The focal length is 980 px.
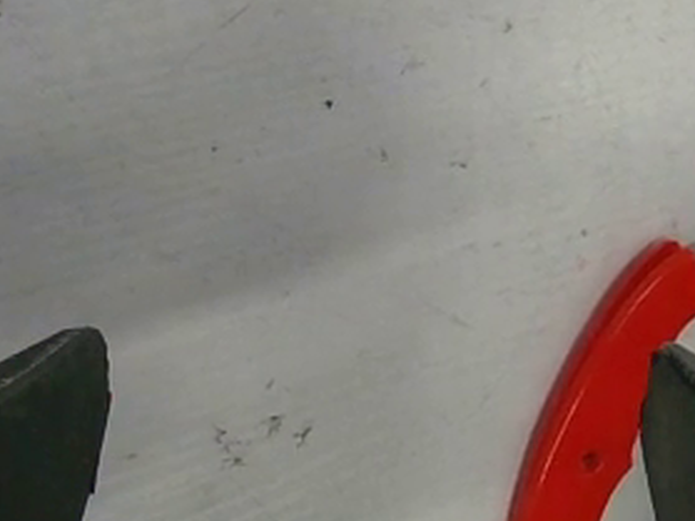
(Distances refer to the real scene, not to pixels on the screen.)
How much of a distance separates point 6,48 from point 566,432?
161 millimetres

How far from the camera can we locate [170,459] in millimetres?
216

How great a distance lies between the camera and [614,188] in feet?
0.778

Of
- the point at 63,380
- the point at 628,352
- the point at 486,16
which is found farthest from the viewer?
the point at 628,352

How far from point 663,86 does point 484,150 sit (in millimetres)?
51

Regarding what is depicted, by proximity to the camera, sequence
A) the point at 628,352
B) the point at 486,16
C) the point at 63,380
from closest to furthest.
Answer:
the point at 63,380
the point at 486,16
the point at 628,352

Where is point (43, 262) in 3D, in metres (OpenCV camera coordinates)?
(-0.059, 0.000, 0.193)

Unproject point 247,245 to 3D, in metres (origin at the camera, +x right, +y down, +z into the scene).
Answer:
(-0.021, -0.003, 0.207)

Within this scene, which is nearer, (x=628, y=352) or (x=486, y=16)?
(x=486, y=16)

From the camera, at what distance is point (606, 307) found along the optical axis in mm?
247

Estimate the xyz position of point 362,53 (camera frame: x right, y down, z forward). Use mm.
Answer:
(3, -43, 204)

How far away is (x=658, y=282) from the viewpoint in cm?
24.6

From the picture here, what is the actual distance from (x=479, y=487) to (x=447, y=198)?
0.255ft

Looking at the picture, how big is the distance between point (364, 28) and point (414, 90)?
0.058ft

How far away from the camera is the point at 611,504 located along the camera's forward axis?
10.56 inches

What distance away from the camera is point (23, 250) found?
19.1 cm

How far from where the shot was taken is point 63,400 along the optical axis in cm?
13.3

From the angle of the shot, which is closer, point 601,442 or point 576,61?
point 576,61

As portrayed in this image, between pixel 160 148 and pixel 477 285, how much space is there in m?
0.081

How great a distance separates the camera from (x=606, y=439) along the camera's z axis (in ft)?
0.845

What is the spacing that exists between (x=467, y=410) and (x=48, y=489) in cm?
13.0

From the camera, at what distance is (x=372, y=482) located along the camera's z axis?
23.7 cm
